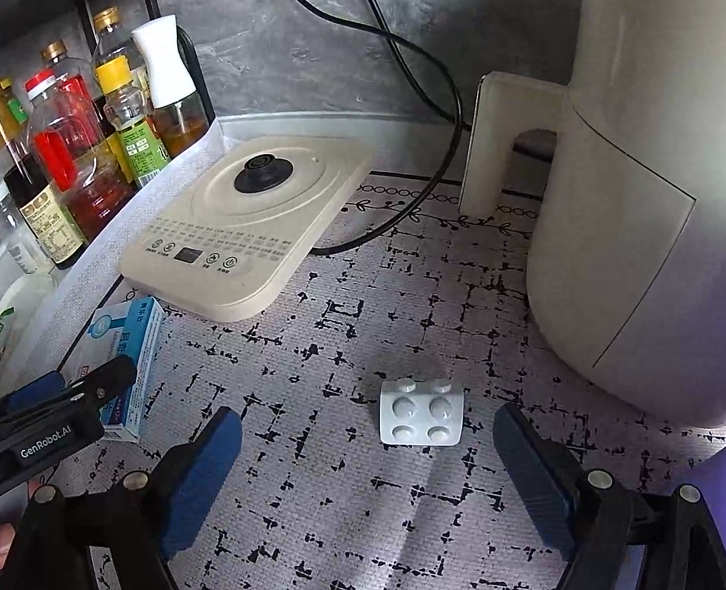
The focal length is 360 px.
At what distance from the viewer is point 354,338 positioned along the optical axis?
0.223m

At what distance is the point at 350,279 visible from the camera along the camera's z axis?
0.838 ft

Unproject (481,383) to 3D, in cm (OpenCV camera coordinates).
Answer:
(6.7, 5.0, 19.1)

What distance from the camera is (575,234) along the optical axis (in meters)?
0.147

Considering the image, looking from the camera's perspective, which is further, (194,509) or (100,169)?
(100,169)

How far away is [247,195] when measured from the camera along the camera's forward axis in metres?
0.295

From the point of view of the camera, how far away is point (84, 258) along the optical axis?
26.2 centimetres

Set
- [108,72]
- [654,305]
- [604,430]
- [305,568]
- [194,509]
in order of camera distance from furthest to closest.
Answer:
[108,72]
[604,430]
[305,568]
[654,305]
[194,509]

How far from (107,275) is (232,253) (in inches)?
6.29

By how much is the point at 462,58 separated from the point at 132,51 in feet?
1.106

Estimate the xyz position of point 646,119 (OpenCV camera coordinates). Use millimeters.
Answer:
(99, -63, 85)

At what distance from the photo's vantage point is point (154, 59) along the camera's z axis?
10.39 inches

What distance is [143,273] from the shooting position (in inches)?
9.68

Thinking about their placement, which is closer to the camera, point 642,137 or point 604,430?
point 642,137

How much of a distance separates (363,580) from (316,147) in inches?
13.92

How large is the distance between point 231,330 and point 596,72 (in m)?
0.258

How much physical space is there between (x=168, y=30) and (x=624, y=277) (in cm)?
42.4

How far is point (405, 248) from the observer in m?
0.271

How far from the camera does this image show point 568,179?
14.6cm

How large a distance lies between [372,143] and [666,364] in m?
0.312

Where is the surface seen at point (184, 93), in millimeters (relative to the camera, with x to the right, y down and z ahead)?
(-193, -221, 309)

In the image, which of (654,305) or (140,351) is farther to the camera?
(140,351)

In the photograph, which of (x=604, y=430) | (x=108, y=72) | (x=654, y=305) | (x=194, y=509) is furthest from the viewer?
(x=108, y=72)
